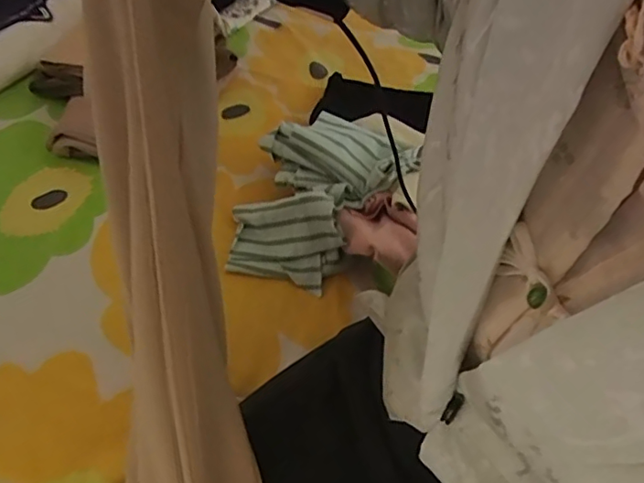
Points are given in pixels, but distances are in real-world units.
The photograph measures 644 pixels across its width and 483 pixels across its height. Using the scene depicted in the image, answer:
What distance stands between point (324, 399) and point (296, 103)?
1.977 feet

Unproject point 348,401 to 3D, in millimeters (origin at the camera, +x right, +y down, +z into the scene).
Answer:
(23, 137, 472)

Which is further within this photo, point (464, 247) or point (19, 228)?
point (19, 228)

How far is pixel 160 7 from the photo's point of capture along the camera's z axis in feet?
1.22

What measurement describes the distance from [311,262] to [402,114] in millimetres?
328

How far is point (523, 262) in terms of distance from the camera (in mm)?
262

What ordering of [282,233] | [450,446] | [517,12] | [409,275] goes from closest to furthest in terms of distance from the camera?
[517,12] < [450,446] < [409,275] < [282,233]

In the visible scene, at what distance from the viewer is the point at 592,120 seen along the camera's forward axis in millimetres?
237

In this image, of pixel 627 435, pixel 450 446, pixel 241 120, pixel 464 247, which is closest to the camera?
pixel 627 435

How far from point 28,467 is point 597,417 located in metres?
0.56

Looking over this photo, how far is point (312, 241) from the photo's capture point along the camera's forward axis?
0.70 meters

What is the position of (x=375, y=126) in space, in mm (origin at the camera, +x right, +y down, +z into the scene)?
(81, -174, 836)

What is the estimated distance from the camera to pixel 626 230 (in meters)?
0.24

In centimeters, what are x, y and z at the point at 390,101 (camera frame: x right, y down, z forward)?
(11.0, -22.5, 89.1)

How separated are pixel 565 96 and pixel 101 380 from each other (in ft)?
1.80

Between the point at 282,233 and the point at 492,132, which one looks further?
the point at 282,233

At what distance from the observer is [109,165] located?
0.39 m

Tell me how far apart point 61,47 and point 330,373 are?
0.86 metres

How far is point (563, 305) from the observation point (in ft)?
0.82

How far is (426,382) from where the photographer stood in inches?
12.71

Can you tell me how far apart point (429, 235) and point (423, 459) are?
0.496ft

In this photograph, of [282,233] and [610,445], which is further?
[282,233]

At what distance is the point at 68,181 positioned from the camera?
31.07 inches
